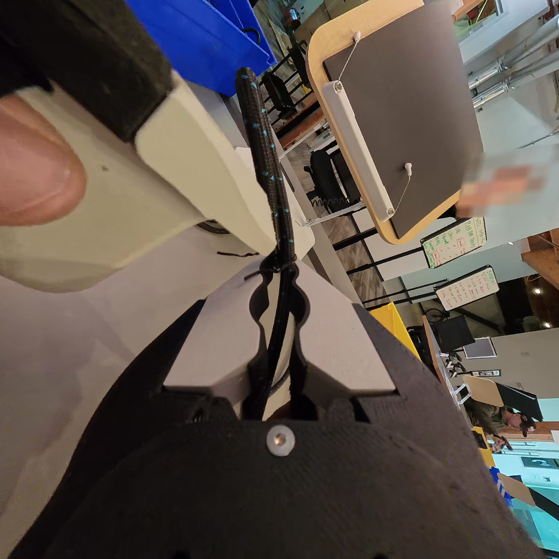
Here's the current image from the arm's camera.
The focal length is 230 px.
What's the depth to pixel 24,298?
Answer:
14.1 centimetres.
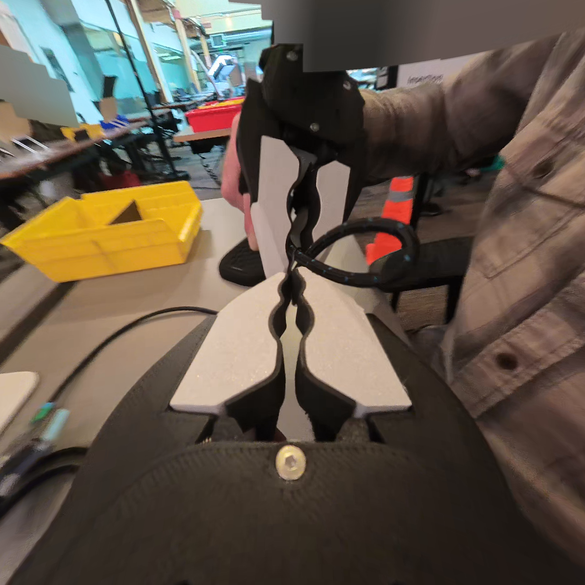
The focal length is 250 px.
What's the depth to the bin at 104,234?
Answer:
43.2 centimetres.
